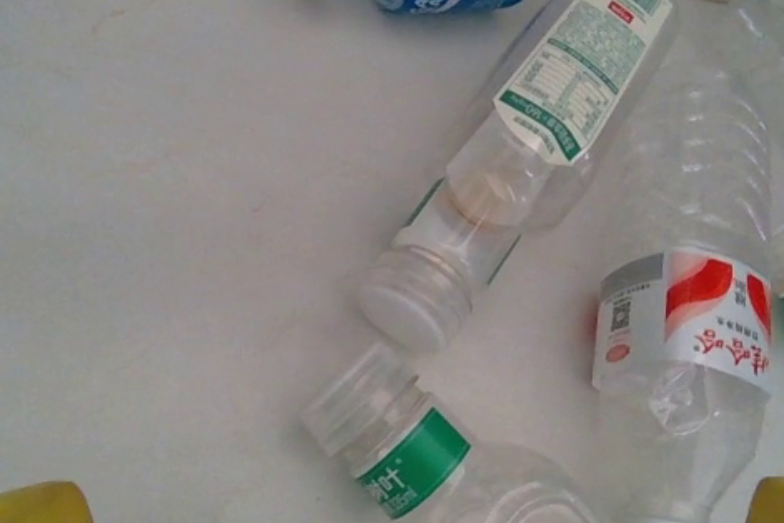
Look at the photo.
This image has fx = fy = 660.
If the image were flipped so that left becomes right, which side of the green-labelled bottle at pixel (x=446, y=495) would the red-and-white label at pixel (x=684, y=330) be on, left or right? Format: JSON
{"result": "left"}
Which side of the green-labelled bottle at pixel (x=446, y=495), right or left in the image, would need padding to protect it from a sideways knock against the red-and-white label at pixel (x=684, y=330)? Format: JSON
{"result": "right"}
